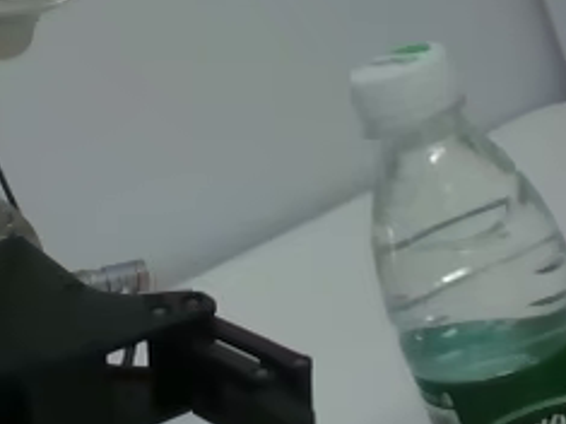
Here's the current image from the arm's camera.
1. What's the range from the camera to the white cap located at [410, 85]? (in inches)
16.8in.
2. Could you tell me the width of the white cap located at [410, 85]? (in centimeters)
2.2cm.
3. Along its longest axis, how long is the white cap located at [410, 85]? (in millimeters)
31mm.
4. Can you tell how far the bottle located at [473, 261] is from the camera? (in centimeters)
43.4cm.
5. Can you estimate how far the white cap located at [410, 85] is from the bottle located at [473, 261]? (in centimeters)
5.6cm.
